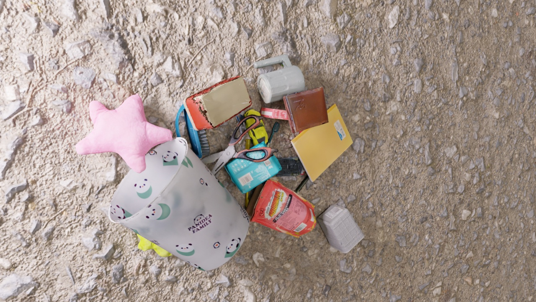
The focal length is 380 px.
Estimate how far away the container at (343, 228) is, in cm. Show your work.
Endpoints: (326, 208), (352, 248)
Real span: about 14.7 cm
Span in pixels = sqrt((352 - 326)^2 + (248 - 208)^2) = 48 px
Distance from the camera = focal length * real span / span in pixels = 380 * 14.7 / 48 = 116.4 cm
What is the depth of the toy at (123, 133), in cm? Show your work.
Endpoints: (89, 112), (172, 139)
Real span: about 19.6 cm
Span in pixels = sqrt((172 - 89)^2 + (139 - 112)^2) = 87 px
Distance from the camera = focal length * real span / span in pixels = 380 * 19.6 / 87 = 85.6 cm
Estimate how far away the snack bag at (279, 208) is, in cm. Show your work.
Endpoints: (257, 200), (316, 222)
Real span: about 17.7 cm
Span in pixels = sqrt((316 - 257)^2 + (222 - 200)^2) = 63 px
Distance from the camera = focal length * real span / span in pixels = 380 * 17.7 / 63 = 106.8 cm
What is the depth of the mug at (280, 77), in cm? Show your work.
Endpoints: (256, 86), (302, 73)
Real span: about 12.8 cm
Span in pixels = sqrt((302 - 256)^2 + (86 - 73)^2) = 48 px
Distance from the camera = focal length * real span / span in pixels = 380 * 12.8 / 48 = 101.3 cm
